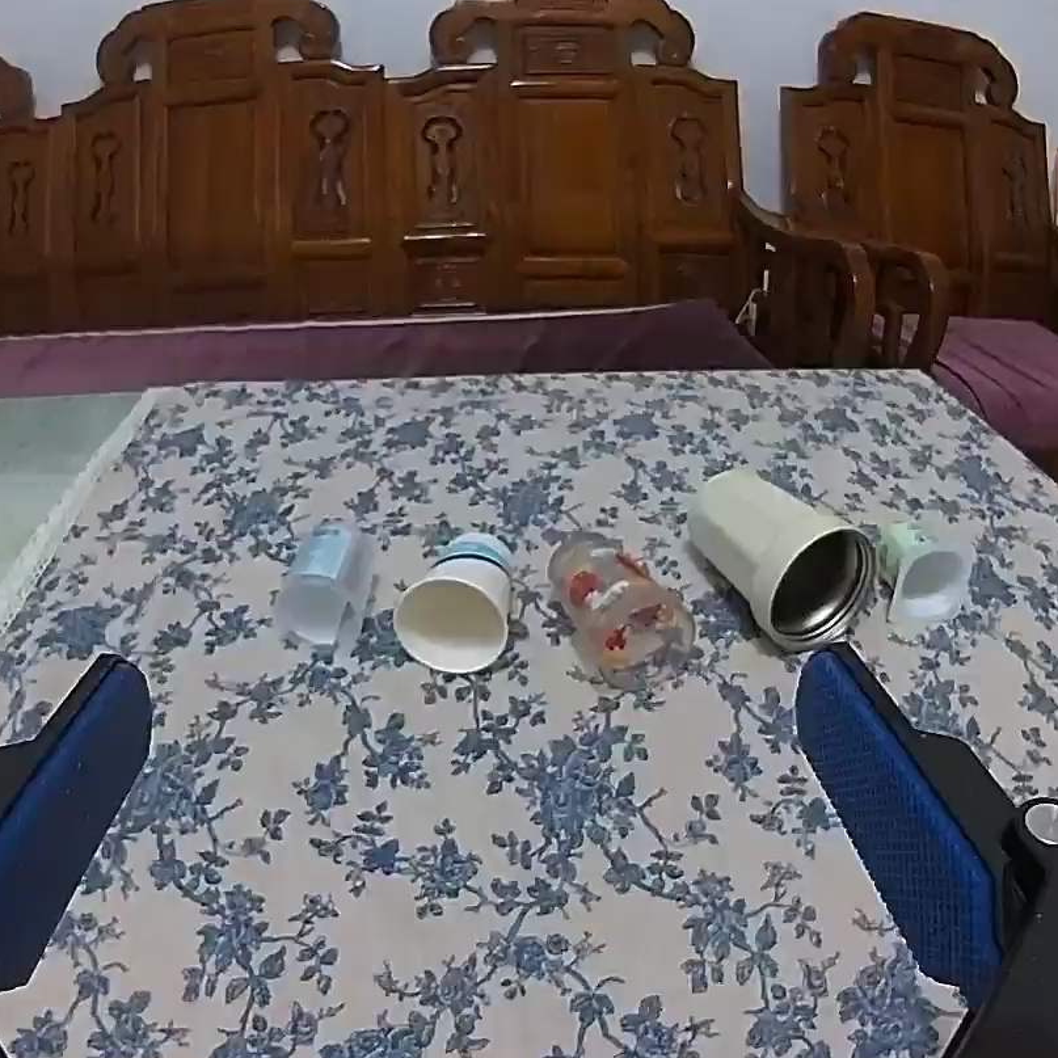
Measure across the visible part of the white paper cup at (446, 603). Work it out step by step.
Physical span ≈ 7.2 cm
Edges: (396, 603), (511, 603)
Apparent span = 511 - 396 = 115 px
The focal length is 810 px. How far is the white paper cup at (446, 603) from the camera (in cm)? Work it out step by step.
Distance = focal length · physical span / apparent span = 810 · 7.2 / 115 = 50.7 cm
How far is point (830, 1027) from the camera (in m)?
0.261
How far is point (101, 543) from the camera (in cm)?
63.6
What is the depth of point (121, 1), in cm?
143.6
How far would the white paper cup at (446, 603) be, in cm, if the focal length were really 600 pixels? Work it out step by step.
Distance = focal length · physical span / apparent span = 600 · 7.2 / 115 = 37.6 cm
